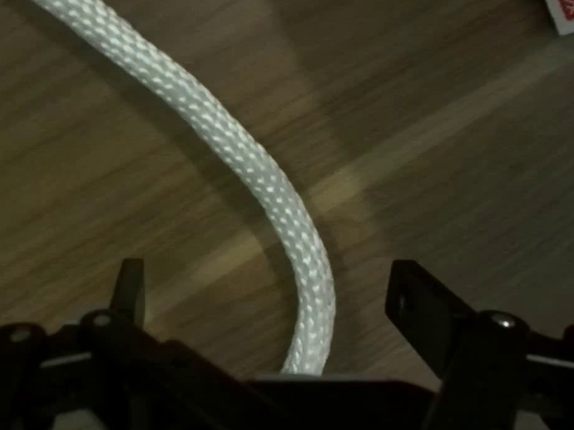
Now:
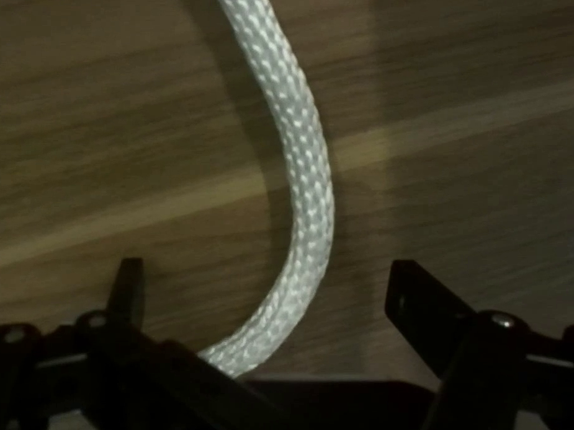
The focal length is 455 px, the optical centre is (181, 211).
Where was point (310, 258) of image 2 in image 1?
[318, 300]
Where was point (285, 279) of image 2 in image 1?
[302, 324]
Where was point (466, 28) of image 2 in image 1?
[392, 63]
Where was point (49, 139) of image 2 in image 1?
[64, 261]
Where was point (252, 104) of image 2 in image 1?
[228, 180]
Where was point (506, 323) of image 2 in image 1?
on the gripper
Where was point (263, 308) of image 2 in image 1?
[291, 356]
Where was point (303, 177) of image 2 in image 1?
[289, 232]
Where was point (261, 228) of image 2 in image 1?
[268, 283]
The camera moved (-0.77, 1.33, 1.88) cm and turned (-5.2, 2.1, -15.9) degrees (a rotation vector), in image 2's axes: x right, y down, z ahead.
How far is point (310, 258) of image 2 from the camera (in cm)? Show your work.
In image 1: (318, 300)
Lens distortion: small
Corrected for the turn = (318, 300) rotated by (5.2, -2.1, 15.9) degrees = (275, 288)
Shift in x = 275 - 310 = -35 px
Pixels from centre = 275 - 181 = 94 px
Depth = (focal length * move right - pixels from centre * move ahead) / shift = (455 * (-0.77) - 94 * 1.88) / (-35) = (-350.35 - 176.72) / (-35) = -527.07 / (-35) = 15.1 cm
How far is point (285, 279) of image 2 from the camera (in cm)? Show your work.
In image 1: (302, 324)
Lens distortion: small
Corrected for the turn = (302, 324) rotated by (5.2, -2.1, 15.9) degrees = (253, 306)
Shift in x = 253 - 285 = -32 px
Pixels from centre = 253 - 181 = 72 px
Depth = (focal length * move right - pixels from centre * move ahead) / shift = (455 * (-0.77) - 72 * 1.88) / (-32) = (-350.35 - 135.36) / (-32) = -485.71 / (-32) = 15.2 cm
